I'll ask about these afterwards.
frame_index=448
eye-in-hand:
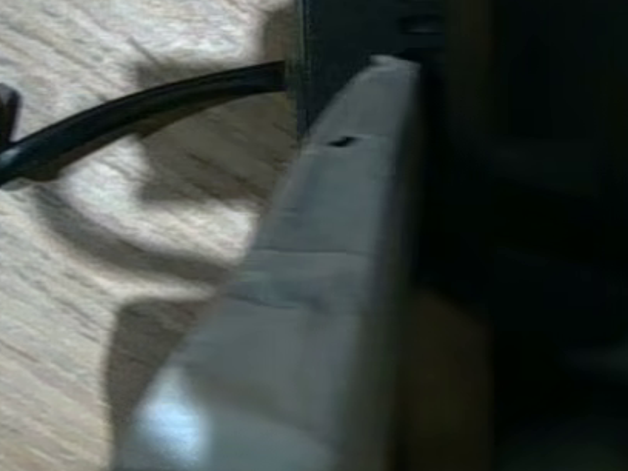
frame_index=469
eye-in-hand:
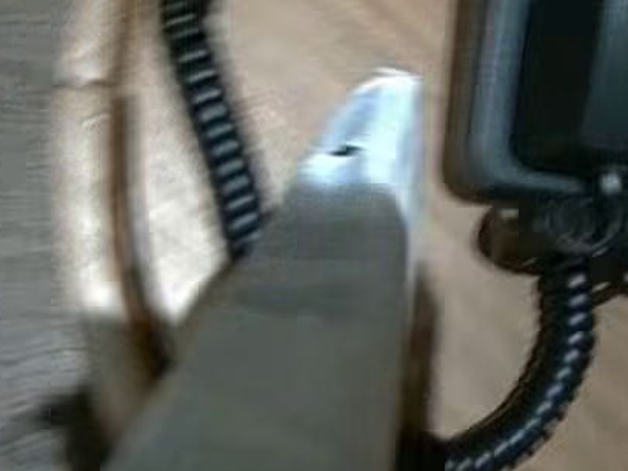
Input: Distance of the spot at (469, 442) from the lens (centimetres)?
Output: 29.2 centimeters
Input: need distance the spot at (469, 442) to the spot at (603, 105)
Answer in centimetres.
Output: 10.8 centimeters
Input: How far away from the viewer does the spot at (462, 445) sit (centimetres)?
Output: 29.2 centimeters
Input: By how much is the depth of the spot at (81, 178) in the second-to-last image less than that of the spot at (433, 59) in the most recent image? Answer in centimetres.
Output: 12.8 centimeters
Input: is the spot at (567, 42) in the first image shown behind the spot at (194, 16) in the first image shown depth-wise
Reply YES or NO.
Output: NO
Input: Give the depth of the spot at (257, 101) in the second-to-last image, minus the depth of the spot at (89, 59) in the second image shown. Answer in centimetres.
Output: -11.4 centimeters
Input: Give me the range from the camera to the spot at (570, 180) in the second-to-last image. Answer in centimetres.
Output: 9.1 centimeters
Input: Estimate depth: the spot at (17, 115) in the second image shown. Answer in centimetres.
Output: 88.5 centimeters
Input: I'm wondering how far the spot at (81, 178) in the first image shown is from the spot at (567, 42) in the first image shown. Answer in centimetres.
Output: 10.3 centimeters
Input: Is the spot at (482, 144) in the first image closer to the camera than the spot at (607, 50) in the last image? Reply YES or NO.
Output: YES
